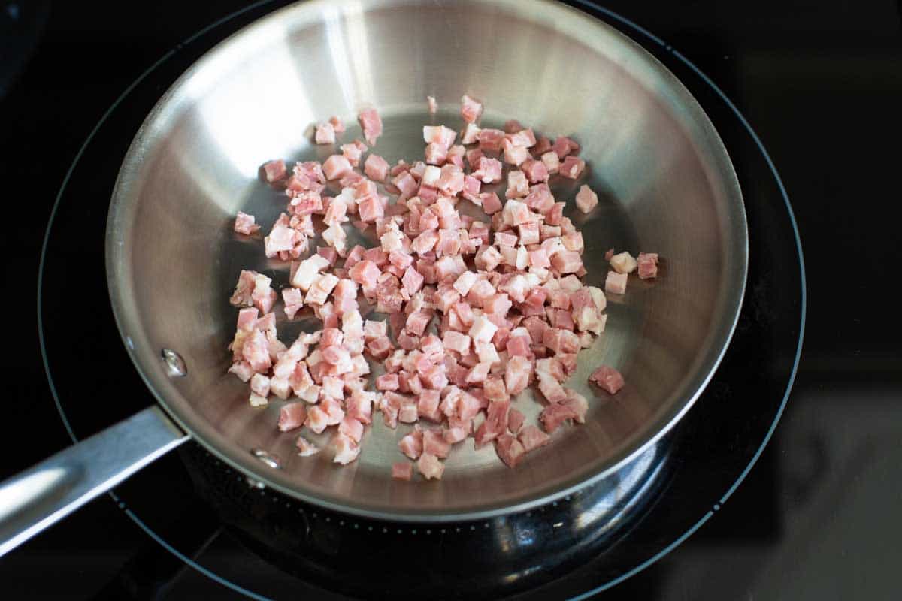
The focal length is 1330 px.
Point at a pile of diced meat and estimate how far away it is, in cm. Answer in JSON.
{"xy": [428, 294], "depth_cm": 54.2}
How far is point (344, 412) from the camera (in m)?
0.512
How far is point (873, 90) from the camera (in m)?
0.596
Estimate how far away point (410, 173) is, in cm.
57.2
